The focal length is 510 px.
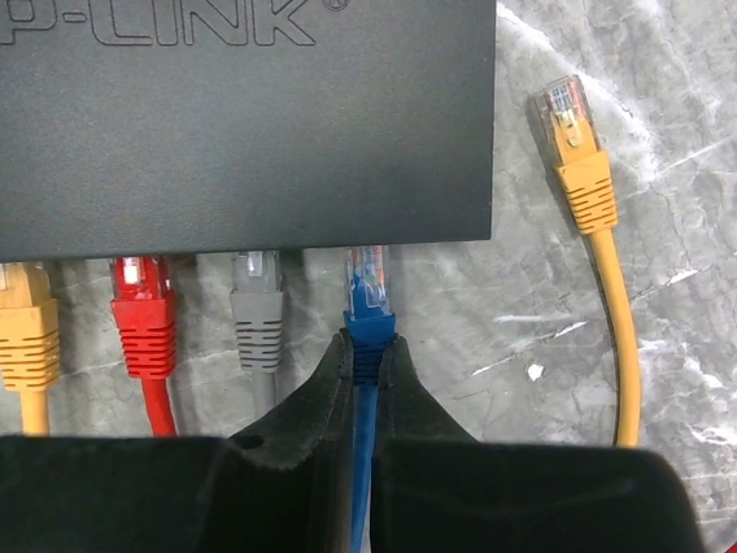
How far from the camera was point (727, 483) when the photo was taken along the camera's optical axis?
0.589 ft

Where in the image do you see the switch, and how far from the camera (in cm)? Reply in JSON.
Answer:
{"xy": [223, 105], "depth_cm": 11.2}

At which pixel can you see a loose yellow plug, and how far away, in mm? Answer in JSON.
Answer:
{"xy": [574, 144], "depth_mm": 138}

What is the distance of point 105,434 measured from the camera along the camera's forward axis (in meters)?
0.151

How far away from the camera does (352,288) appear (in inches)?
5.36

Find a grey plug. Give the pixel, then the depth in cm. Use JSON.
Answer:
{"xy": [257, 310], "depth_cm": 13.0}

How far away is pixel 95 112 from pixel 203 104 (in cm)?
2.2

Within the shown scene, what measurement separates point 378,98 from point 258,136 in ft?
0.091

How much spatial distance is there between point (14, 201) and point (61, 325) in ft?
0.143

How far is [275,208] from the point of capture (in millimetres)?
118

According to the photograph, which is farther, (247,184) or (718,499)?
(718,499)

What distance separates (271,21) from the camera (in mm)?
108

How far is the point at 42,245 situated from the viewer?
11.4cm

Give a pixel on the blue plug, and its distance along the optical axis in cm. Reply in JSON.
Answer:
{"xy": [367, 287], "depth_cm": 13.6}

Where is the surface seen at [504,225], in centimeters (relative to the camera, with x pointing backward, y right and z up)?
(-14.9, 4.0, 1.5)

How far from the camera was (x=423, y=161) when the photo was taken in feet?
0.387

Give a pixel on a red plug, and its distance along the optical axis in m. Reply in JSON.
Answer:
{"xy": [142, 316], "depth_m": 0.127}

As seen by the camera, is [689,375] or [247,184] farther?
[689,375]

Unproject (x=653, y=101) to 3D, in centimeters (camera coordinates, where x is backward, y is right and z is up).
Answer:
(-14.6, 8.4, 5.1)

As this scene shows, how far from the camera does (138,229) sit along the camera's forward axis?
0.381ft

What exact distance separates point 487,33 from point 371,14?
0.026 m

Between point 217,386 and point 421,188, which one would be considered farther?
point 217,386
